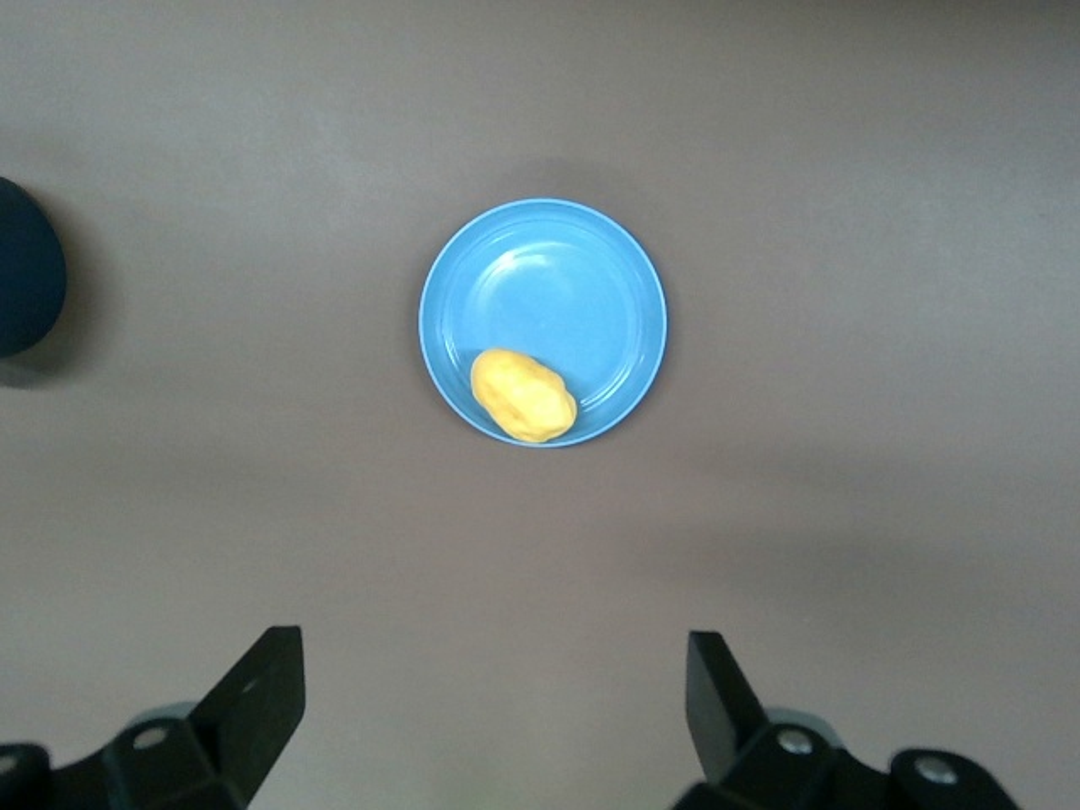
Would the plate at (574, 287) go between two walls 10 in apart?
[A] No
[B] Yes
[B] Yes

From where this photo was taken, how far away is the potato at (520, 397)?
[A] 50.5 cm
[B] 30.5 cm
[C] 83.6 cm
[A] 50.5 cm

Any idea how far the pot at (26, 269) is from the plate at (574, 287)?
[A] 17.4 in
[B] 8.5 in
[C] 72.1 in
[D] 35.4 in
[A] 17.4 in

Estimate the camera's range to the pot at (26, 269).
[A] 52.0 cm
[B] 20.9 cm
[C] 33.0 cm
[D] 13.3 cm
[A] 52.0 cm

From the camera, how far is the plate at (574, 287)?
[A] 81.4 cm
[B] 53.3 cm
[B] 53.3 cm

